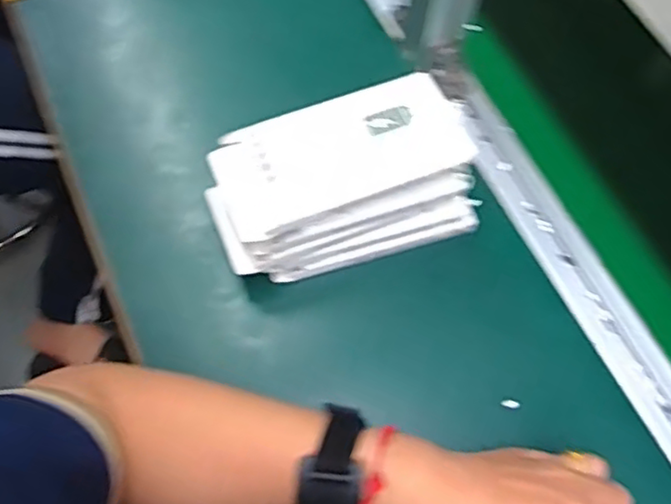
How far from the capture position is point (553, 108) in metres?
0.66

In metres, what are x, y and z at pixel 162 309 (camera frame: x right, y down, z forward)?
(-0.139, 0.047, 0.533)

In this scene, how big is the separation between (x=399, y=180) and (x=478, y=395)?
0.621 feet

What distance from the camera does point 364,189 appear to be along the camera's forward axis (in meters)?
0.42

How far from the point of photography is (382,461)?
0.36 metres

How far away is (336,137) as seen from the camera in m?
0.44

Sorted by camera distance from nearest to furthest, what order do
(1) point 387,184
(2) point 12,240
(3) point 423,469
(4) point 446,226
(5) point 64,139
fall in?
(3) point 423,469 < (1) point 387,184 < (4) point 446,226 < (5) point 64,139 < (2) point 12,240

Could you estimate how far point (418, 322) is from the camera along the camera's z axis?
20.67 inches

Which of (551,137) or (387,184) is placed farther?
(551,137)

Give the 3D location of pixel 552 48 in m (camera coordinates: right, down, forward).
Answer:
(0.209, -0.196, 0.642)

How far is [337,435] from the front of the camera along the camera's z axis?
366 mm

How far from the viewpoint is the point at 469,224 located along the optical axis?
0.50m

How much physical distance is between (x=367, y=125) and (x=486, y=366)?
0.21 metres

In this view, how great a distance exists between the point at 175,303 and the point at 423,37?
11.52 inches

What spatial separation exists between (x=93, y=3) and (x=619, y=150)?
0.49 m

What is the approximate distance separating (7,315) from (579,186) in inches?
39.30

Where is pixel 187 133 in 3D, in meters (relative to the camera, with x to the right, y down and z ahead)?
(-0.132, -0.107, 0.595)

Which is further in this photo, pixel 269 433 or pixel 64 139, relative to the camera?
pixel 64 139

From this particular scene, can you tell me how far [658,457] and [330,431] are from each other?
235 mm

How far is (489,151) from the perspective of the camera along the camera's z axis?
0.54 meters

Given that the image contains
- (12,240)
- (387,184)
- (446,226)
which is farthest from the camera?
(12,240)

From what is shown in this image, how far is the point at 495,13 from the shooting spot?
653 mm

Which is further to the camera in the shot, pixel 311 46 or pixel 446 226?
pixel 311 46
